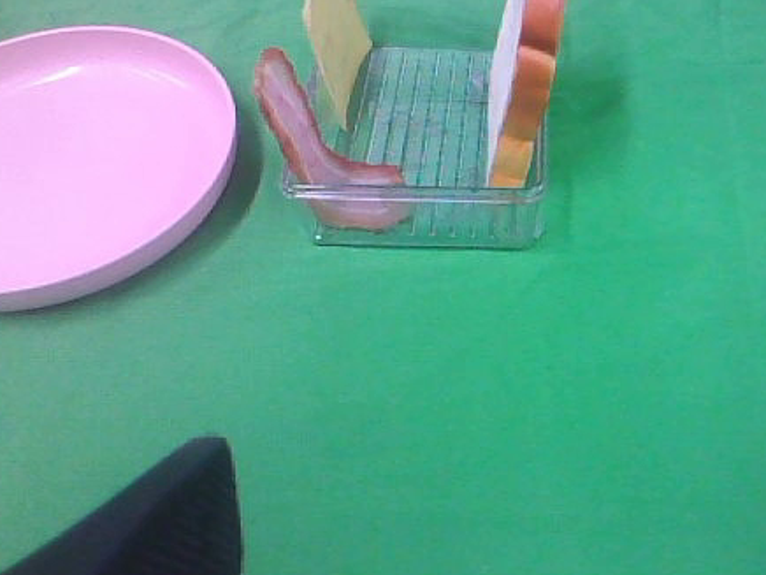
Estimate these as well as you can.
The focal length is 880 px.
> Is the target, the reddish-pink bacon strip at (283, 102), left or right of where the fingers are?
left
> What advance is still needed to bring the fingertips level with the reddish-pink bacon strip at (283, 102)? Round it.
33 cm
